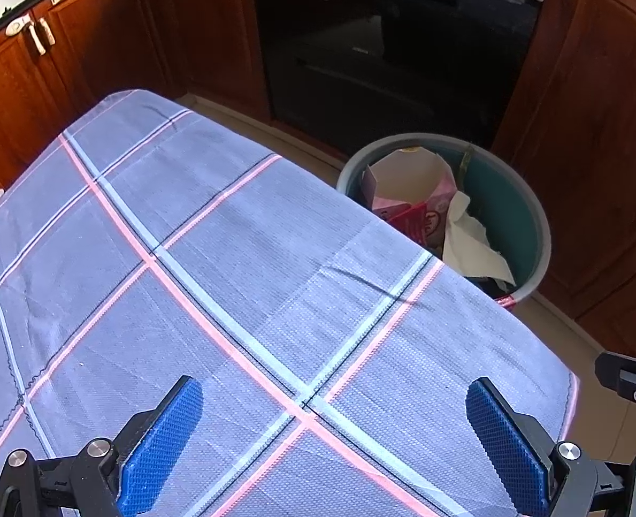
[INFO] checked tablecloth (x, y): [234, 291]
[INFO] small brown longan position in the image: Not found
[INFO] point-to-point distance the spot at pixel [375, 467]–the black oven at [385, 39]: 61 cm
